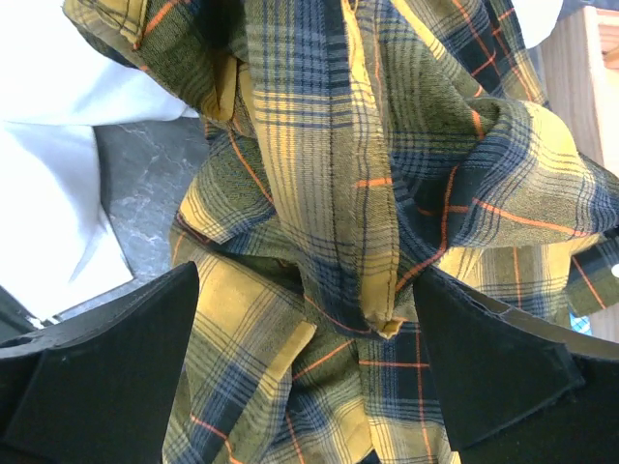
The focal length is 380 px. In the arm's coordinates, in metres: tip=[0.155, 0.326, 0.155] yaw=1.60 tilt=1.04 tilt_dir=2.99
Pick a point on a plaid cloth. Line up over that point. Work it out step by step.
Plaid cloth: pixel (319, 106)
Going straight down, the gripper lands at: (304, 275)
Error right in the image ≈ -0.011 m (measured parallel to the ground, though from here the point appears right of the landing spot)
Error up in the image ≈ 0.048 m
Image right, in the arm's axes = (cos(yaw), sin(yaw)) = (cos(1.60), sin(1.60)) = (-0.029, 1.000)
Image up, in the arm's axes = (-sin(yaw), cos(yaw)) = (-1.000, -0.029)
Move = error right · image right + error up · image up = -0.011 · (-0.029, 1.000) + 0.048 · (-1.000, -0.029) = (-0.048, -0.012) m
New position = tip + move = (0.155, 0.326) + (-0.048, -0.012) = (0.107, 0.314) m
Length of the move = √((-0.048)² + (-0.012)²) = 0.049 m
Already lined up (within 0.02 m)? 0.049 ≥ 0.02, so no
